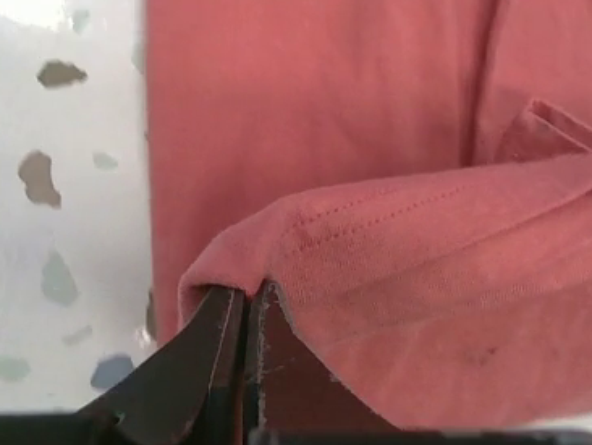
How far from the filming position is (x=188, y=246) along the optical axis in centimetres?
22.2

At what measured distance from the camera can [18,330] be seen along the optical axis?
0.700 feet

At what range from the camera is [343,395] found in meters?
0.084

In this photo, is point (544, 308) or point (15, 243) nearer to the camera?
point (15, 243)

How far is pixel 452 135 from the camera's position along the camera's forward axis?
0.797 ft

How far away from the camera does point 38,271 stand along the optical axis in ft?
0.697

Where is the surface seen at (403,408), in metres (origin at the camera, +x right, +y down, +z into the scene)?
(0.040, 0.069, 0.240)

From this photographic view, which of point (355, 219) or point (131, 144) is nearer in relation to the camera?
point (355, 219)

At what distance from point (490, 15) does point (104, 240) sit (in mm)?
170

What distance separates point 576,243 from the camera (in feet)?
0.606

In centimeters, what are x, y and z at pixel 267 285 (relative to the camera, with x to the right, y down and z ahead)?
(-0.6, 1.4, 13.9)

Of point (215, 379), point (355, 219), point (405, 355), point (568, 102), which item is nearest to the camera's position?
point (215, 379)

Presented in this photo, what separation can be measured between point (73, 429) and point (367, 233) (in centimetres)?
13.2

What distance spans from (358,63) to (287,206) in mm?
93

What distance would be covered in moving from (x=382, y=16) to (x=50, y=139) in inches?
4.95

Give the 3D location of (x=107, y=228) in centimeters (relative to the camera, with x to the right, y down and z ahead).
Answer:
(-6.5, 0.2, 21.7)

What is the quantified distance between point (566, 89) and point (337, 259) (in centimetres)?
15.0

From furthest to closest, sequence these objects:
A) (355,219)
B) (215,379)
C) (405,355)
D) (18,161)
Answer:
(405,355) > (18,161) > (355,219) > (215,379)

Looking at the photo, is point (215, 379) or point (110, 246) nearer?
point (215, 379)

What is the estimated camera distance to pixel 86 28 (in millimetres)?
207

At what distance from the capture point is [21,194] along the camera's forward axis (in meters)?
0.208

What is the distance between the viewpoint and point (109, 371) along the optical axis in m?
0.224
